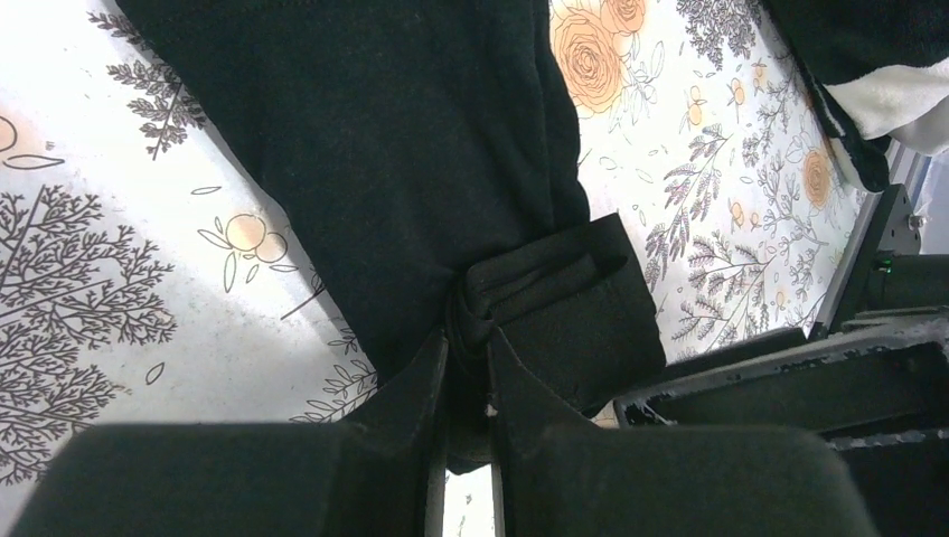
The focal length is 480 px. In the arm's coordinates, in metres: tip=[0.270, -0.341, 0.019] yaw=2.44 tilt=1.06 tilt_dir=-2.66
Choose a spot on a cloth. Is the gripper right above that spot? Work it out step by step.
Cloth: at (874, 62)
Where the gripper would land: (446, 332)
Error right in the picture ≈ 0.251 m
Error up in the picture ≈ 0.146 m
Picture right, in the arm's axes = (cos(yaw), sin(yaw)) = (cos(2.44), sin(2.44)) = (-0.764, 0.645)
Picture up, in the arm's axes = (-sin(yaw), cos(yaw)) = (-0.645, -0.764)
Move = error right × picture right + error up × picture up = 0.251 × (-0.764, 0.645) + 0.146 × (-0.645, -0.764) = (-0.286, 0.050) m
Target = tip + move = (0.270, -0.341) + (-0.286, 0.050) = (-0.016, -0.291) m
Distance to move = √((-0.286)² + 0.050²) = 0.290 m
Lined up (within 0.02 m)? 0.290 ≥ 0.02, so no
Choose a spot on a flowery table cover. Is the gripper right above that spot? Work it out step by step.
Flowery table cover: at (172, 323)
Where the gripper would land: (446, 332)
Error right in the picture ≈ -0.078 m
Error up in the picture ≈ 0.004 m
Picture right, in the arm's axes = (cos(yaw), sin(yaw)) = (cos(2.44), sin(2.44)) = (-0.764, 0.645)
Picture up, in the arm's axes = (-sin(yaw), cos(yaw)) = (-0.645, -0.764)
Move = error right × picture right + error up × picture up = -0.078 × (-0.764, 0.645) + 0.004 × (-0.645, -0.764) = (0.057, -0.053) m
Target = tip + move = (0.270, -0.341) + (0.057, -0.053) = (0.327, -0.394) m
Distance to move = √(0.057² + (-0.053)²) = 0.078 m
Lined up (within 0.02 m)? 0.078 ≥ 0.02, so no
